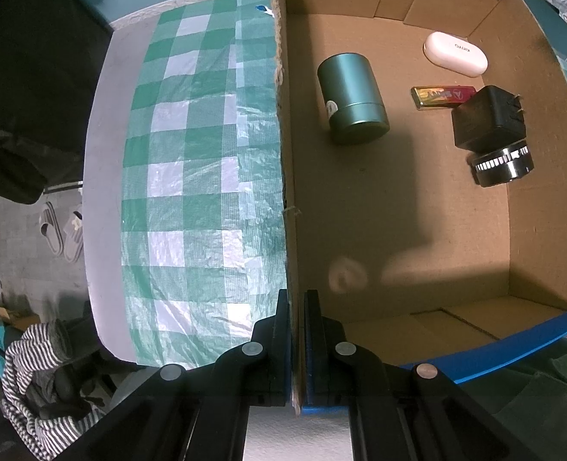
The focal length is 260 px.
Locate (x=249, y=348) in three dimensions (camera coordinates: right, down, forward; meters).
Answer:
(-0.011, 0.038, 0.079)

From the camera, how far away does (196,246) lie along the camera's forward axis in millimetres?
206

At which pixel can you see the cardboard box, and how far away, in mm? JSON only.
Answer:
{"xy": [426, 214], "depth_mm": 196}

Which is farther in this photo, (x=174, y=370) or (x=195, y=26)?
(x=195, y=26)

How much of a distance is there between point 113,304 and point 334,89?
266 mm

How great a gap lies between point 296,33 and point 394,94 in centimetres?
11.1

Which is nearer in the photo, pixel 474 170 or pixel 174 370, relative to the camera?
pixel 174 370

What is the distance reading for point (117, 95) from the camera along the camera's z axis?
0.210 metres

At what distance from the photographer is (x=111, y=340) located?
0.682 feet

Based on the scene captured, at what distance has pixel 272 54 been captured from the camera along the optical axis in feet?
0.670

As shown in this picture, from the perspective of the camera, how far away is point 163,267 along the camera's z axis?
0.207 metres

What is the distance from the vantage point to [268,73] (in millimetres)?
204

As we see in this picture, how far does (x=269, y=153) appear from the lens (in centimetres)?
20.4

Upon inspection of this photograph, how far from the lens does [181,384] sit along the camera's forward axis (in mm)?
64

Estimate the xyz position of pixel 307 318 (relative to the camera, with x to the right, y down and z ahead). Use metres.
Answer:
(0.009, 0.035, 0.101)

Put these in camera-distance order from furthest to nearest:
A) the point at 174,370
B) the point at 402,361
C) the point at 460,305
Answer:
the point at 460,305 → the point at 402,361 → the point at 174,370

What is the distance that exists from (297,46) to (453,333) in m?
0.267

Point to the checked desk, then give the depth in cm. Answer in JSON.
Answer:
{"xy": [194, 179], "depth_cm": 20.6}

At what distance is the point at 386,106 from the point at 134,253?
25.6cm
